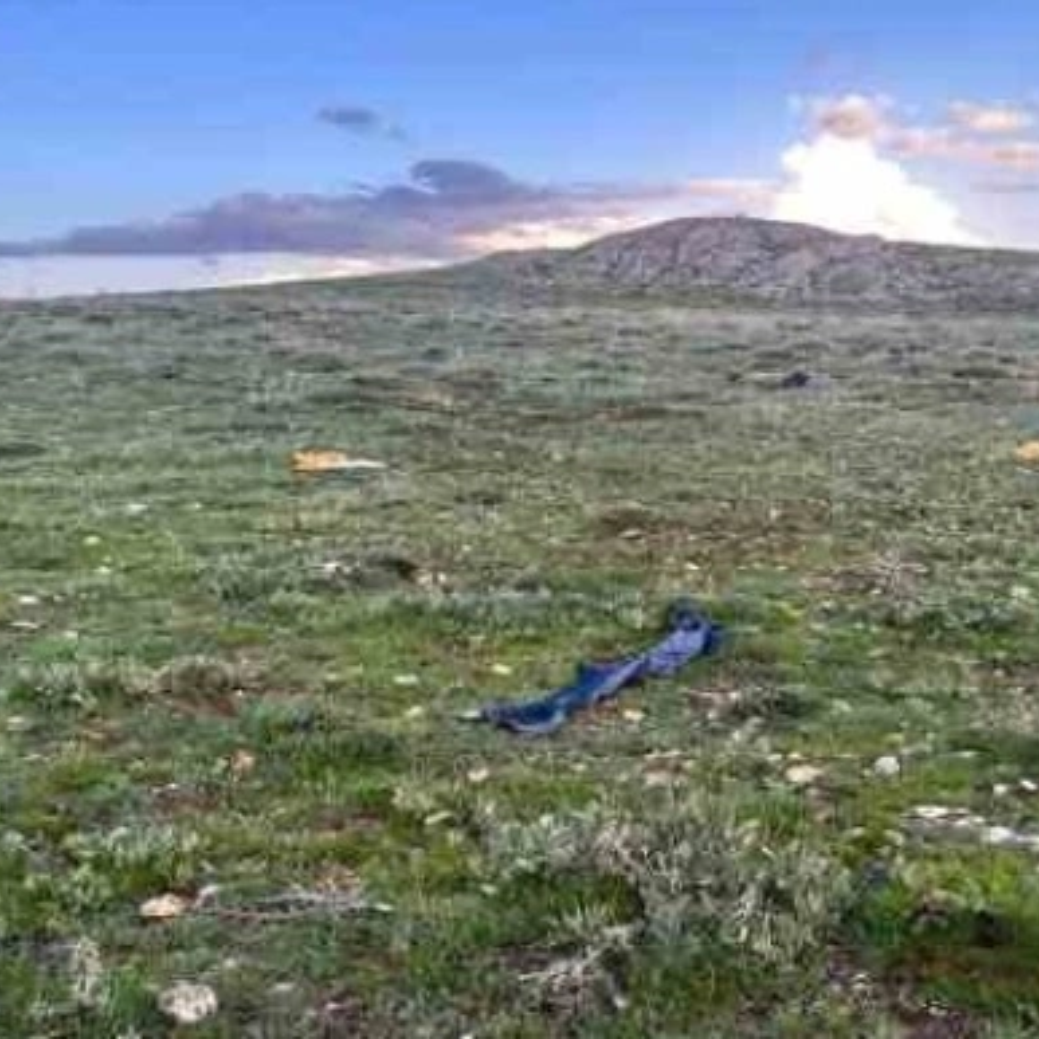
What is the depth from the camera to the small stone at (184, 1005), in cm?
759.8
